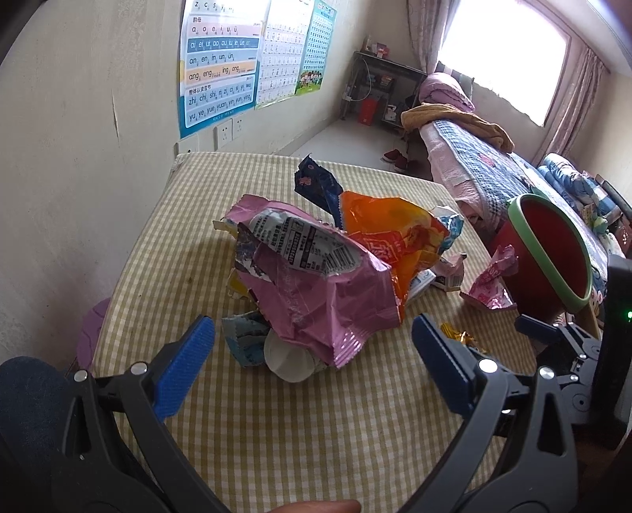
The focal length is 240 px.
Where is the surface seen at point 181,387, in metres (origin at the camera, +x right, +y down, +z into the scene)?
(-0.050, 0.053, 0.070)

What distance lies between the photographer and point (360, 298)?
0.131 meters

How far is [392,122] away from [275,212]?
95.60 inches

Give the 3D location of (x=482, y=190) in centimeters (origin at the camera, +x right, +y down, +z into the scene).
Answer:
(37.0, -12.5, 43.2)

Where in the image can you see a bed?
[493,174]

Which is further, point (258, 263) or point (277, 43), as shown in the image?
point (277, 43)

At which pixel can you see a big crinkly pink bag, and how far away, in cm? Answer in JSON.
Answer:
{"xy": [316, 292], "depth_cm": 13.5}

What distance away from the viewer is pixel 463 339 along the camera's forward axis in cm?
19.6

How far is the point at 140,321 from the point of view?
18.0 centimetres

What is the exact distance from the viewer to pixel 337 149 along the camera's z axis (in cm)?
157.0

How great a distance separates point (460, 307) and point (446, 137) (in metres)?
0.870

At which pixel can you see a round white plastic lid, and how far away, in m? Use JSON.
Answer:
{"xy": [286, 361], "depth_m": 0.147}

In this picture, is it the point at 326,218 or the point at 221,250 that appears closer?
the point at 221,250

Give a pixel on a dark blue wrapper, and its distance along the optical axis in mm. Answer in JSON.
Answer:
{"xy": [316, 186], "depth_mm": 290}

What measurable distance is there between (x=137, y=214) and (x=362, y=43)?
2469mm

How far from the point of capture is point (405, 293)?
0.179 m

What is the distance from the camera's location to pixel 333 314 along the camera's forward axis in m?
0.120

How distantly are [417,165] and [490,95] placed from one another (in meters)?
1.736

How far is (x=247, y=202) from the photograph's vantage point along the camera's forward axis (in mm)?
190

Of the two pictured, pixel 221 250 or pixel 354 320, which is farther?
pixel 221 250

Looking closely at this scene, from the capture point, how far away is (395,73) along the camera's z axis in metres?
1.923
